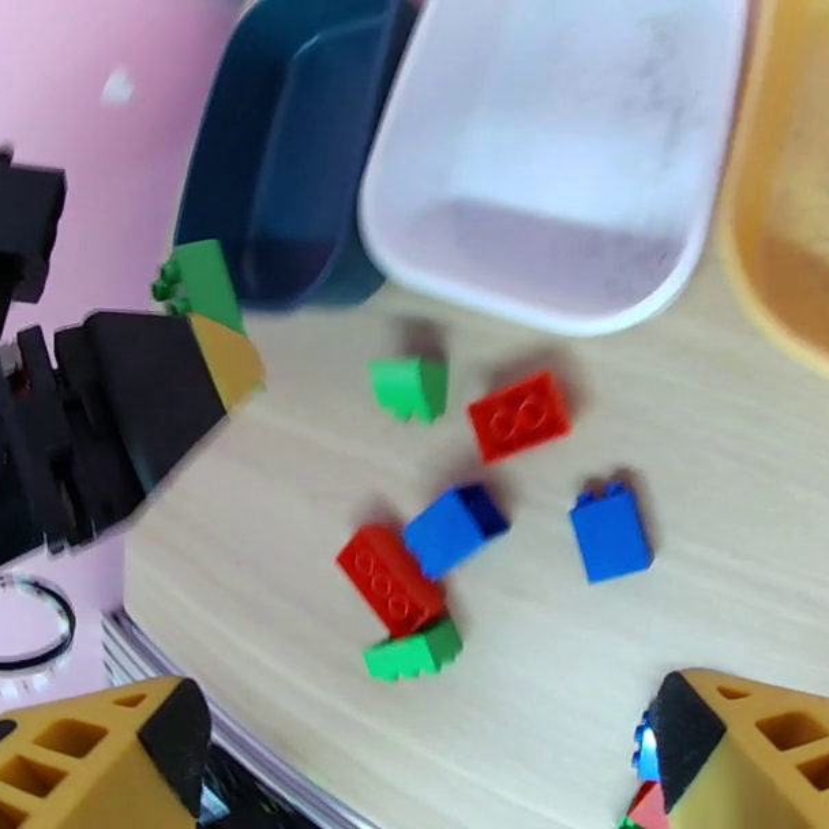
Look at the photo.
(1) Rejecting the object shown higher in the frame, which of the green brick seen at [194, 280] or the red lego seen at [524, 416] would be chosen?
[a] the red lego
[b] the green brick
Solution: a
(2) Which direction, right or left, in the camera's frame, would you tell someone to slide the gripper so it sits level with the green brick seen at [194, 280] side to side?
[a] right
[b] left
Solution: b
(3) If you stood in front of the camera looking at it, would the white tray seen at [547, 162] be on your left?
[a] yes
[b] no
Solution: a
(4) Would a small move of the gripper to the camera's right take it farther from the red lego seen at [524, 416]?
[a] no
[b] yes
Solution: a
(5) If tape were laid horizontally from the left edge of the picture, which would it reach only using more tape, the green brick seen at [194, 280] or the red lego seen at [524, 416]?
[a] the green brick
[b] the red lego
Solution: b
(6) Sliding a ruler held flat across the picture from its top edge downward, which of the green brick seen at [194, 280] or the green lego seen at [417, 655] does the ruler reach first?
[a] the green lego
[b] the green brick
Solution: b
